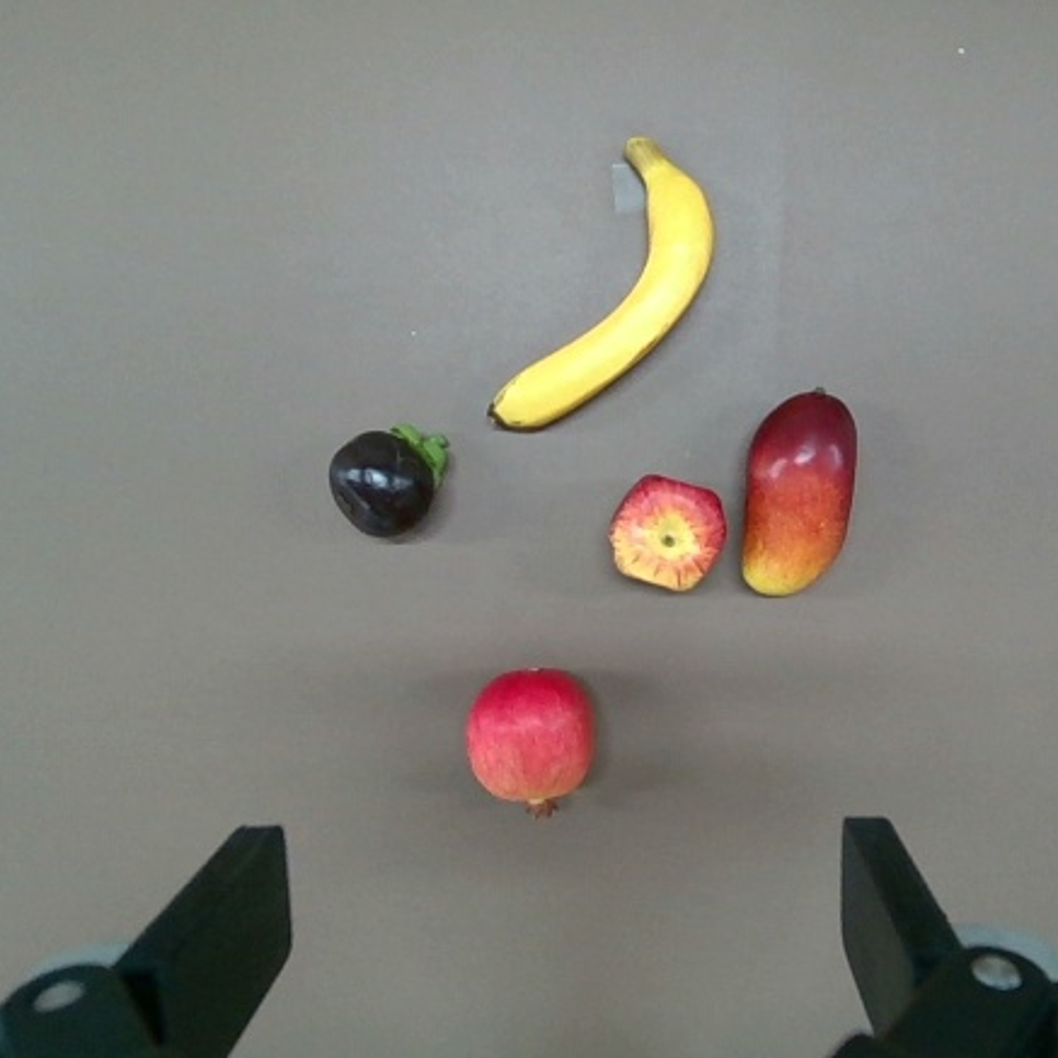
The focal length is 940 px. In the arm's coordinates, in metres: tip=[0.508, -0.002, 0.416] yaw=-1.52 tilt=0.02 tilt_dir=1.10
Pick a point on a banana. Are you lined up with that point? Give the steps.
Banana: at (565, 378)
Where the gripper would land: (621, 546)
Offset right in the image ~ -0.031 m
Offset up in the image ~ 0.095 m
Image right, in the arm's axes = (cos(yaw), sin(yaw)) = (cos(-1.52), sin(-1.52)) = (0.051, -0.999)
Image up, in the arm's axes = (-sin(yaw), cos(yaw)) = (0.999, 0.051)
Move = offset right * image right + offset up * image up = -0.031 * (0.051, -0.999) + 0.095 * (0.999, 0.051) = (0.093, 0.036) m
Goal = tip + move = (0.508, -0.002) + (0.093, 0.036) = (0.601, 0.034) m
Distance to move = sqrt(0.093**2 + 0.036**2) = 0.100 m
Lined up (within 0.02 m)? 0.100 >= 0.02, so no
